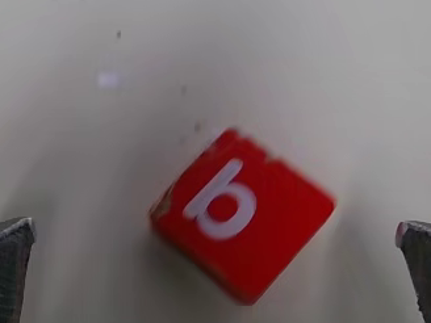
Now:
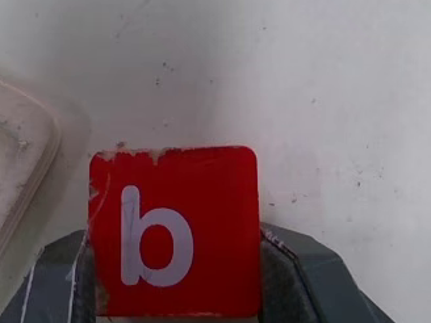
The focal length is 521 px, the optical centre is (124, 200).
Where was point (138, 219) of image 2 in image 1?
moved
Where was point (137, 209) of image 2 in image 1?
moved
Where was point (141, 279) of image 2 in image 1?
moved
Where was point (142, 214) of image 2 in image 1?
moved
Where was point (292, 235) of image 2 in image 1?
on the gripper
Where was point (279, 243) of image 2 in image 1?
on the gripper
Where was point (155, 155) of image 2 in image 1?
moved
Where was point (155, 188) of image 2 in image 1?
moved
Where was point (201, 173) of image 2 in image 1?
moved
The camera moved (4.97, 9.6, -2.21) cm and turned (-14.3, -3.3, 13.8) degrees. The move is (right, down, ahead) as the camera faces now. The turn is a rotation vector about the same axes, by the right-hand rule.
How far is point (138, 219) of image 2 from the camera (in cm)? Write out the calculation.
In image 1: it moved, so can't triangulate
Estimated depth ≈ 9.5 cm
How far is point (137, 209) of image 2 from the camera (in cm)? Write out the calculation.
In image 1: it moved, so can't triangulate
Estimated depth ≈ 9.5 cm
